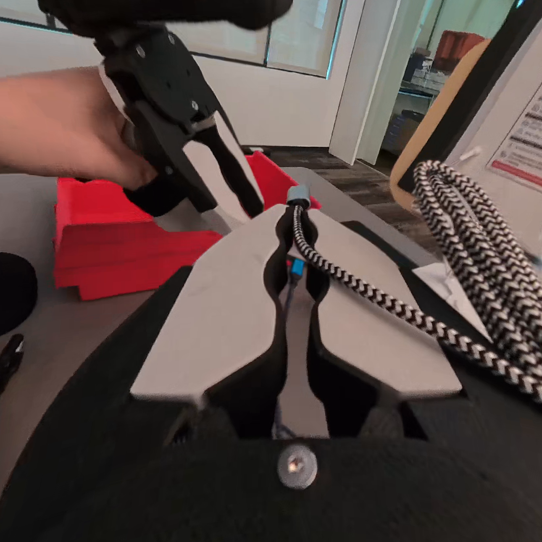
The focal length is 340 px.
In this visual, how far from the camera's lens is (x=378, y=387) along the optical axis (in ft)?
0.218

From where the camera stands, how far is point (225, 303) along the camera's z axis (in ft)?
0.285

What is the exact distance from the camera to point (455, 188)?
97mm

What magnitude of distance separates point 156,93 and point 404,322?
17.0 centimetres

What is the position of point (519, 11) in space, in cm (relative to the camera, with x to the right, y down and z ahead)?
(28.6, -29.8, 32.9)

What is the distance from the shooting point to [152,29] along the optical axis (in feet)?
0.604

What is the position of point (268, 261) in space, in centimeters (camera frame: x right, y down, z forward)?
(0.0, -0.3, 9.9)

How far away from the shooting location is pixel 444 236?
8.9cm

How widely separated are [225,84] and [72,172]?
2.979 metres

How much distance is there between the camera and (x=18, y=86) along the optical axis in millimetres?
181

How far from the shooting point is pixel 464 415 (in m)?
0.061

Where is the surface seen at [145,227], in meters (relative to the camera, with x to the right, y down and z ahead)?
(-0.122, -0.045, 0.347)

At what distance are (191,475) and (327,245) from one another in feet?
0.222

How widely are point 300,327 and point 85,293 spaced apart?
0.758 feet

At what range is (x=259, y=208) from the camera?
0.264m

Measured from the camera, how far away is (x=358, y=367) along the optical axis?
7.0cm

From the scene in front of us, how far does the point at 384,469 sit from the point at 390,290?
0.146 ft

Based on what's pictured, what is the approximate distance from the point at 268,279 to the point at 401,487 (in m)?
0.056
